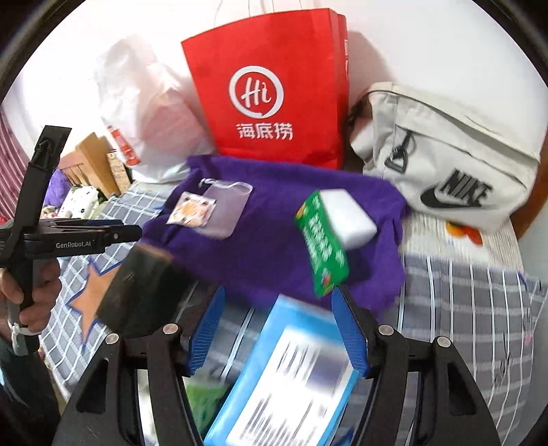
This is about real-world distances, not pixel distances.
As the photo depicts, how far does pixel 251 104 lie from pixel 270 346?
30.5 centimetres

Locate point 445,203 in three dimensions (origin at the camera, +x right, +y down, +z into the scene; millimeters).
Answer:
(241, -44, 233)

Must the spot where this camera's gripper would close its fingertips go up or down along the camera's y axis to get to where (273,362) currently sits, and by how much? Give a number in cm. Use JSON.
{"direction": "down", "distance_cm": 6.3}

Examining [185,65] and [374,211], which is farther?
[185,65]

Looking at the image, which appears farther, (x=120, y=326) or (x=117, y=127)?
(x=117, y=127)

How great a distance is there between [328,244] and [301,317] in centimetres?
9.8

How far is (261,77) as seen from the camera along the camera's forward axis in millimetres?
228

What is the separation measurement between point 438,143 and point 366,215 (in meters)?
0.14

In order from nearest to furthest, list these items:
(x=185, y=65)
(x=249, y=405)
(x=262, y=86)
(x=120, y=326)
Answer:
(x=249, y=405) → (x=120, y=326) → (x=262, y=86) → (x=185, y=65)

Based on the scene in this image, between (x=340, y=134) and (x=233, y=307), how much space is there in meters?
0.28

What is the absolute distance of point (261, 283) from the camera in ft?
0.80

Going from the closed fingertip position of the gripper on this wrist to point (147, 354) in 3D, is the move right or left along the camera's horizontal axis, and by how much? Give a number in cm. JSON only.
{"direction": "left", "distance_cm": 4.7}

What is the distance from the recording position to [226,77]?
240 millimetres

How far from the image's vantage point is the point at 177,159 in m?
0.35

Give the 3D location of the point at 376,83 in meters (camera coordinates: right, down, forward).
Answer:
(0.134, -0.204, 0.211)

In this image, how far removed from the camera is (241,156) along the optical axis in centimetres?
36.2

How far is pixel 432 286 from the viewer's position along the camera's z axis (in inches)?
8.04

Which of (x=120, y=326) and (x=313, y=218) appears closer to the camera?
(x=120, y=326)

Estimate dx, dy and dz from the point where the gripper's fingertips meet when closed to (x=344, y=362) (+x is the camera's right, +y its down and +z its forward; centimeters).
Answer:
(4.9, 6.2, 0.4)

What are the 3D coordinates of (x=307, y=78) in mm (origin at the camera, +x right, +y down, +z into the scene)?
(37, -195, 213)

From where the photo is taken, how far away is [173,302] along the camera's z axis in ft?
0.75

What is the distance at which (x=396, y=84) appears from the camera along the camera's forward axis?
0.19 m

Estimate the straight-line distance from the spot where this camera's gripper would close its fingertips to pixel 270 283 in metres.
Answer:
0.12

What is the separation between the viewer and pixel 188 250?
0.29m

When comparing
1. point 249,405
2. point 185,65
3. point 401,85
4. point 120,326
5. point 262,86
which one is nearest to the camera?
point 249,405

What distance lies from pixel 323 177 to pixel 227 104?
0.19 meters

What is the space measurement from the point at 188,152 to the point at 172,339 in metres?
0.38
